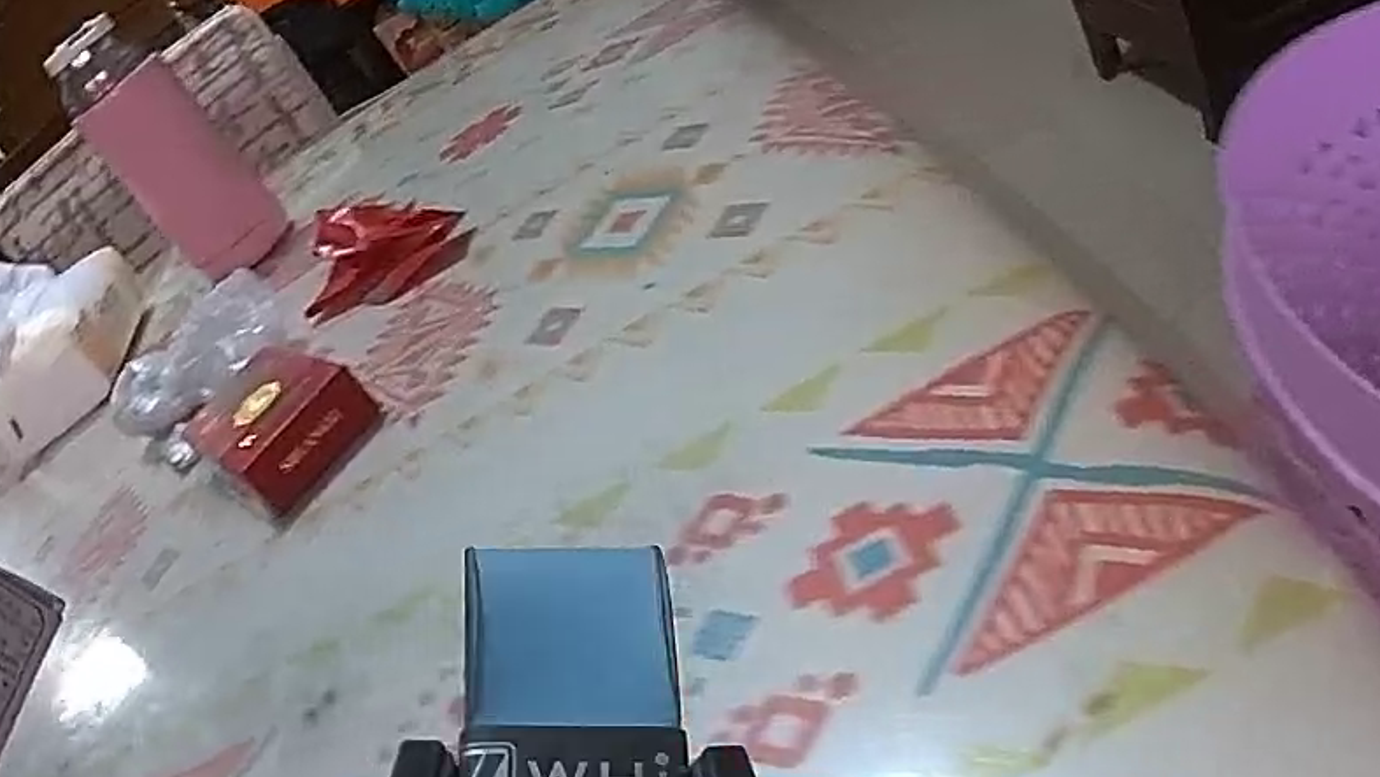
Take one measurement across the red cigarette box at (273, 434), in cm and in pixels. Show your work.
Actual span ≈ 5.9 cm
Edge pixels: (225, 483), (343, 365)
Span in the image = √((343 − 225)² + (483 − 365)²) = 167 px
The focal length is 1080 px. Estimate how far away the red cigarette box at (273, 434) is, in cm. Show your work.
Depth = focal length × actual span ÷ span in the image = 1080 × 5.9 ÷ 167 = 38.2 cm
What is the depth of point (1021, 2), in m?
1.966
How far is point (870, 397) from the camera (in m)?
0.251
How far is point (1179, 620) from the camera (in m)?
0.166
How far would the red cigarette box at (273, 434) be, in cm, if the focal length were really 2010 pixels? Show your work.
Depth = focal length × actual span ÷ span in the image = 2010 × 5.9 ÷ 167 = 71.0 cm
